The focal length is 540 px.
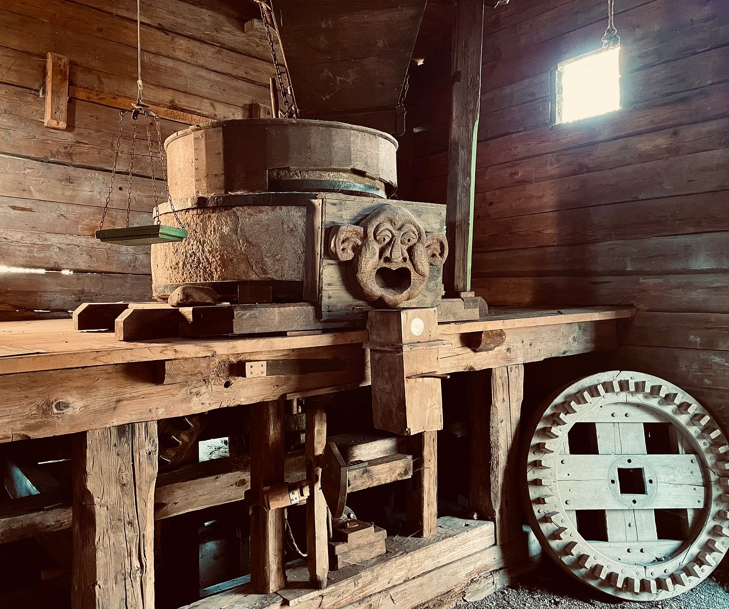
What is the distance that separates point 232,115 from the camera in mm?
4599

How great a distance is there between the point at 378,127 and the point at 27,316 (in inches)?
103

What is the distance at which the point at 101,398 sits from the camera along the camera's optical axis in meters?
1.80

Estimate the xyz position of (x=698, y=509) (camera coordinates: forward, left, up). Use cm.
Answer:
(327, -201, -123)

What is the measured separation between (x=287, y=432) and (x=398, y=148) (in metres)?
3.44

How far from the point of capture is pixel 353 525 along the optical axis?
285 centimetres

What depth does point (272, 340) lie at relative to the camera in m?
2.16

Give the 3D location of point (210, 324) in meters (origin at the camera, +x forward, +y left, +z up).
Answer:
(2.16, 0.61, -0.08)

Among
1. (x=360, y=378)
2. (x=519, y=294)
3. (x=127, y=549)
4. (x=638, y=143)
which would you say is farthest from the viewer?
(x=519, y=294)

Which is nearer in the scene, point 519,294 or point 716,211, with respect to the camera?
point 716,211

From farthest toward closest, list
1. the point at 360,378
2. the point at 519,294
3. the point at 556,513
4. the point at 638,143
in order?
1. the point at 519,294
2. the point at 638,143
3. the point at 556,513
4. the point at 360,378

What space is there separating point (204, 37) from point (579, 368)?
4.00 m

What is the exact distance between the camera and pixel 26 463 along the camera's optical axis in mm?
3624

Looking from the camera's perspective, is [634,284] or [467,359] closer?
[467,359]

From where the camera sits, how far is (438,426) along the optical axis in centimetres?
247

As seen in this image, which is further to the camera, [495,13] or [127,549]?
[495,13]

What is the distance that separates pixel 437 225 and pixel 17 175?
9.06 feet

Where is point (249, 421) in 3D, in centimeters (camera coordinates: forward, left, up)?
(368, 78, -80)

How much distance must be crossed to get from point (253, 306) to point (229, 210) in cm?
64

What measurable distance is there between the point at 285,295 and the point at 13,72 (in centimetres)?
255

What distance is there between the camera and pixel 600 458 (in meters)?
3.25

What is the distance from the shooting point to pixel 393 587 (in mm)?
2817

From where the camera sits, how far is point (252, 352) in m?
2.15
